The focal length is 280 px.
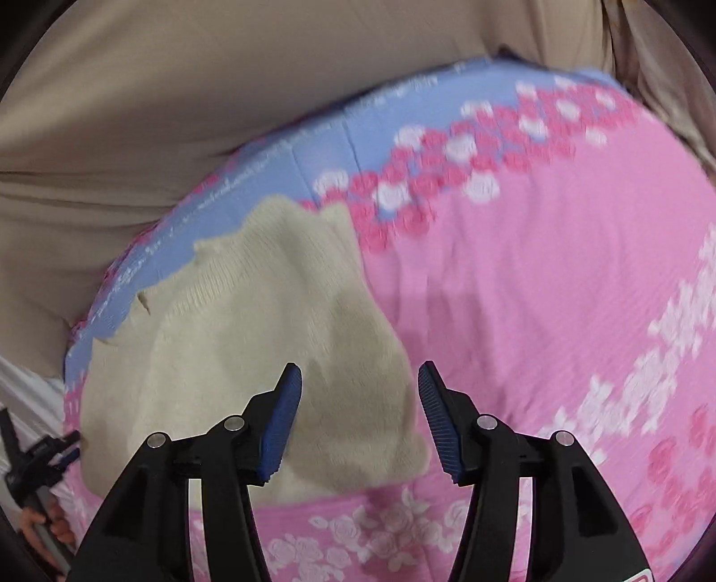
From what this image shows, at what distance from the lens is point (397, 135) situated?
0.849ft

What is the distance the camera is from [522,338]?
0.155 meters

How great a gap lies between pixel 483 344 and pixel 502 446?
108mm

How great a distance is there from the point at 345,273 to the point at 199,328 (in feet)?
0.479

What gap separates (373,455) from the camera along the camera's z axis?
152mm

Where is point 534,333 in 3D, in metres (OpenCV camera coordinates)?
(0.113, 0.019, 0.153)

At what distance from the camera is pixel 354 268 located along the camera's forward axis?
0.666 ft

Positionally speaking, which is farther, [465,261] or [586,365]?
[465,261]

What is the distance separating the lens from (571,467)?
0.163 feet

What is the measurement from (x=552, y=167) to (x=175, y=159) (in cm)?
50.1

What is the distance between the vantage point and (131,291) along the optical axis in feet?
1.154

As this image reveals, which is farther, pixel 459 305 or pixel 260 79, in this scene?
pixel 260 79

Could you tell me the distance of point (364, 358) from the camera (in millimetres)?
170

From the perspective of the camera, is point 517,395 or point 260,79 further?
point 260,79

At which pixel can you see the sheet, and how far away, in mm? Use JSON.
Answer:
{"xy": [537, 291], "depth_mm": 162}

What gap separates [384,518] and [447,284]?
0.166 metres

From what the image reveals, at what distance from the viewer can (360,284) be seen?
0.194 metres

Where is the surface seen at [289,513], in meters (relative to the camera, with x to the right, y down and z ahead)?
(-0.051, 0.155, 0.156)
